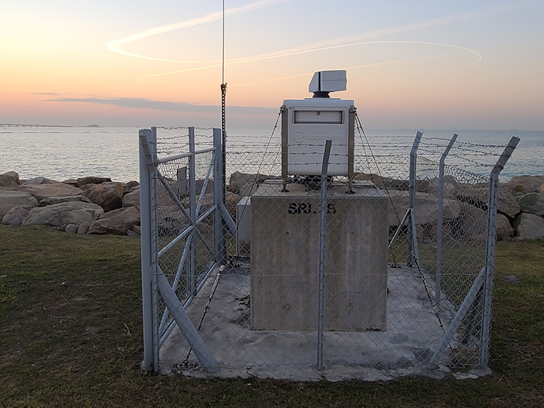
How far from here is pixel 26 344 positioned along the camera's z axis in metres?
5.98

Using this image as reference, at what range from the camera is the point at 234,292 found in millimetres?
7543

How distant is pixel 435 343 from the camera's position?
18.7 feet

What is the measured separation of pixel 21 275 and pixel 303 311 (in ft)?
17.2

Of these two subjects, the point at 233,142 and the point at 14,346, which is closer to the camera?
the point at 14,346

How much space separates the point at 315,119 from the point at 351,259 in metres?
1.77

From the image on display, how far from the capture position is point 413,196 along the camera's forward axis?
8.13 meters

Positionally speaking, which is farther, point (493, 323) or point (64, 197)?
point (64, 197)

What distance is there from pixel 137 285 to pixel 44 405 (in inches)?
132

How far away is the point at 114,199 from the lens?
1655cm

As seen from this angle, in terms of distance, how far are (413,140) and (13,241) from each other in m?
8.83

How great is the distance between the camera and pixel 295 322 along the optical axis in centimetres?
597

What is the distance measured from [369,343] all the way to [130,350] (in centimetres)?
279

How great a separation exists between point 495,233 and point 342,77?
8.86 feet

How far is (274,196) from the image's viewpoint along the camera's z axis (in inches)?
222

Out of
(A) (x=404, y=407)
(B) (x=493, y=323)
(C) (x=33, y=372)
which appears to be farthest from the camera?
(B) (x=493, y=323)

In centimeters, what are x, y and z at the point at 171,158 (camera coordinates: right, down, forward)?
(-110, -51, 532)

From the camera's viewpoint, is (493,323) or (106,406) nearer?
(106,406)

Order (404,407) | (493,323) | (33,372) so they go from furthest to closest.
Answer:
(493,323)
(33,372)
(404,407)

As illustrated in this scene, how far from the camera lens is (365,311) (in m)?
5.88

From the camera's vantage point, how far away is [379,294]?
5820 mm

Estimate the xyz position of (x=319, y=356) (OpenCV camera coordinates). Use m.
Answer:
(0.53, 1.63, 5.16)

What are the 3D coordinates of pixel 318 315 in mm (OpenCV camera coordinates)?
(521, 1217, 5231)
